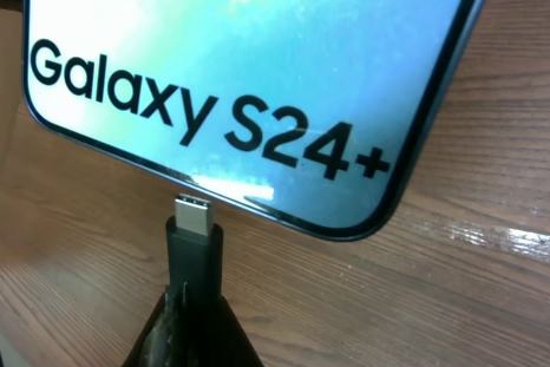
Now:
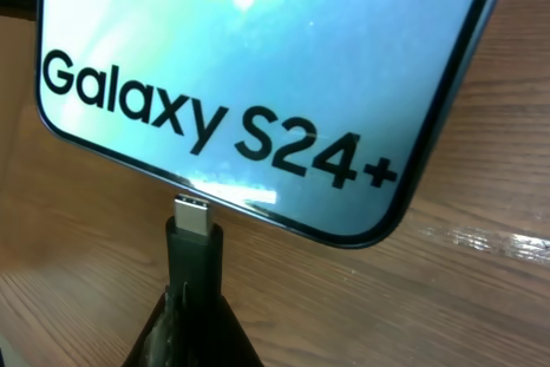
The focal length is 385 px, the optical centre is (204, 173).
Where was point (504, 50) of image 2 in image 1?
[501, 44]
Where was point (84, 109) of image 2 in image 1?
[72, 99]
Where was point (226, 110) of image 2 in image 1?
[215, 99]
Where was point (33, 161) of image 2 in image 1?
[30, 157]
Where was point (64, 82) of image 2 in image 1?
[52, 72]
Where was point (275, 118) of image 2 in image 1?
[266, 107]
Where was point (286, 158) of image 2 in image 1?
[277, 149]
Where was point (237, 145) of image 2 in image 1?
[227, 136]
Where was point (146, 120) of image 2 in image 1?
[135, 111]
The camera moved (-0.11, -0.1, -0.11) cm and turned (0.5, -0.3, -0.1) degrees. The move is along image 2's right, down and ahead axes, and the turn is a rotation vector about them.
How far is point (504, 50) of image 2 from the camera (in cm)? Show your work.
Same point in image 1: (501, 44)
Lens distortion: small
Corrected for the turn = (501, 44) rotated by (-0.5, 0.3, 0.1) degrees = (504, 48)
Disparity in y = 48 - 50 = -2 px, too small to triangulate
Estimated depth ≈ 31.2 cm
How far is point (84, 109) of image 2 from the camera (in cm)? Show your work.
Same point in image 1: (72, 99)
Lens distortion: small
Corrected for the turn = (72, 99) rotated by (-0.5, 0.3, 0.1) degrees = (75, 102)
Disparity in x = 75 - 84 = -9 px, too small to triangulate
Estimated depth ≈ 8.2 cm
